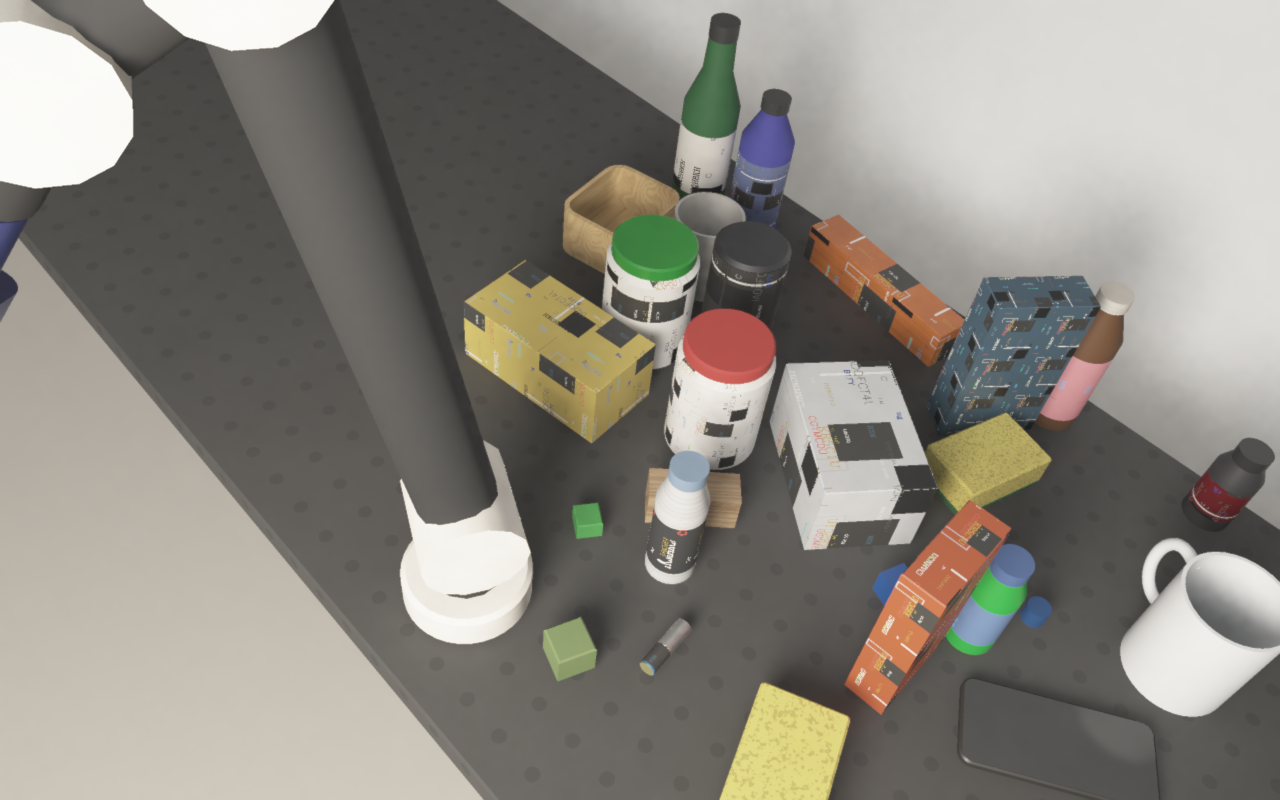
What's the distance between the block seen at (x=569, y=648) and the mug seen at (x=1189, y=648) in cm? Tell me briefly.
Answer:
Estimated: 46.4 centimetres.
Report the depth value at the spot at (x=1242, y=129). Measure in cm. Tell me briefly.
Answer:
Around 107.5 centimetres.
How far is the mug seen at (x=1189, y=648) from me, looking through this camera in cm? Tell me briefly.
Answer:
Somewhere near 79.2 centimetres.
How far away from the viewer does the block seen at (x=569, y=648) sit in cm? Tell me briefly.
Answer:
It's 79.7 centimetres away.
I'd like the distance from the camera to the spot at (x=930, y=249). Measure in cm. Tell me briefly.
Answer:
It's 144.8 centimetres away.
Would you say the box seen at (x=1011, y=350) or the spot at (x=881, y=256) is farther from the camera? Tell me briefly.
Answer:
The spot at (x=881, y=256), by depth.
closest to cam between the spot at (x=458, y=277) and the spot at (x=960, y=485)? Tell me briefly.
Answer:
Pretty sure it's the spot at (x=960, y=485).
